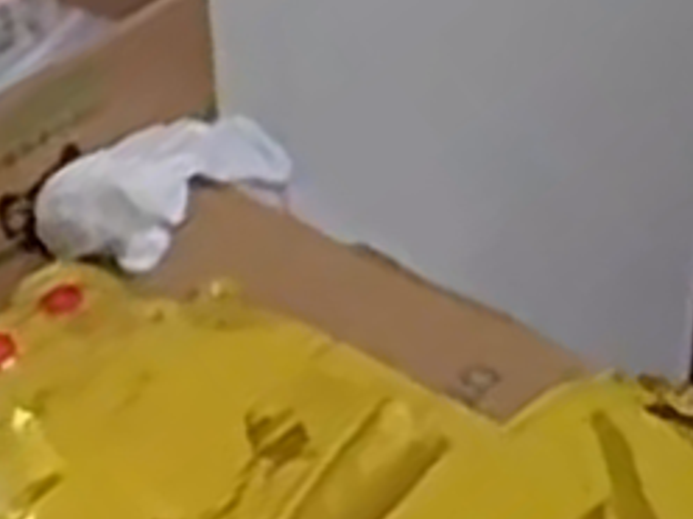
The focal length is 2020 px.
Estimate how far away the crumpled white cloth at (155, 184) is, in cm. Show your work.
Opposite edges: (47, 253), (260, 126)
Physical size ≈ 9.2 cm
Size in pixels = √((260 − 47)² + (253 − 126)²) = 248 px
Distance from the camera = focal length × physical size ÷ size in pixels = 2020 × 9.2 ÷ 248 = 74.9 cm
